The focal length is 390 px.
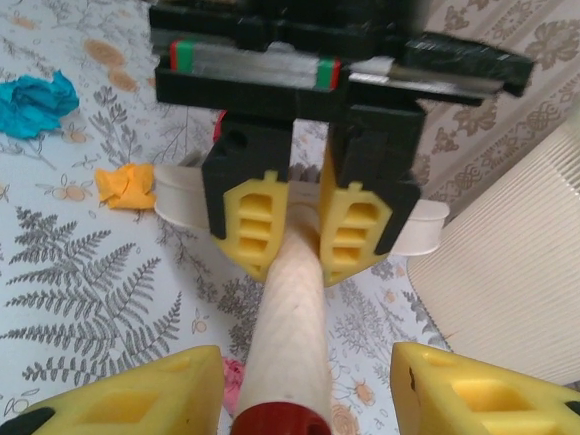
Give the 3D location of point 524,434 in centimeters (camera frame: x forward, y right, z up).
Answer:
(6.0, 3.7, -3.4)

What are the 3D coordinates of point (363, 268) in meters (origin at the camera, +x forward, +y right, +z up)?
(0.149, 0.028, -0.019)

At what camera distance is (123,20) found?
45.5cm

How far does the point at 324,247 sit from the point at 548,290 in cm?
33.0

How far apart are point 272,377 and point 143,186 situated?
230 mm

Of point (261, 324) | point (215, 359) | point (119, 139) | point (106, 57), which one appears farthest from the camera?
point (106, 57)

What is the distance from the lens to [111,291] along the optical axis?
0.797ft

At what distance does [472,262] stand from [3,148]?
1.399ft

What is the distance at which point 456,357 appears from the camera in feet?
0.269

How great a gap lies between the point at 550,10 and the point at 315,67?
0.628 meters

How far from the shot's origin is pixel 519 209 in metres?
0.376

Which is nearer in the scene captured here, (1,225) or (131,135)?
(1,225)

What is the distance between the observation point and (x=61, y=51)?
0.356m

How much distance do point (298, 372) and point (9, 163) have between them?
10.07 inches

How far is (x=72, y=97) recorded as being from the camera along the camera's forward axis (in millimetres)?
279

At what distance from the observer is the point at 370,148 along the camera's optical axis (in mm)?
107

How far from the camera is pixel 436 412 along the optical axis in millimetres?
66

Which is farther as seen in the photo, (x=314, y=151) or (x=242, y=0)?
(x=314, y=151)

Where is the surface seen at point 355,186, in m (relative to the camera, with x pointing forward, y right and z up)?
(0.115, 0.019, 0.009)

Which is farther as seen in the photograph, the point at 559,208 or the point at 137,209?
the point at 559,208

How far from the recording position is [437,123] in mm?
650

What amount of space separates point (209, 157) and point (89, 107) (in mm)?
273

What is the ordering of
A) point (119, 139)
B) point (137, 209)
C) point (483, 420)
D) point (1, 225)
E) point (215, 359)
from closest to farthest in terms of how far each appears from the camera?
point (483, 420)
point (215, 359)
point (1, 225)
point (137, 209)
point (119, 139)
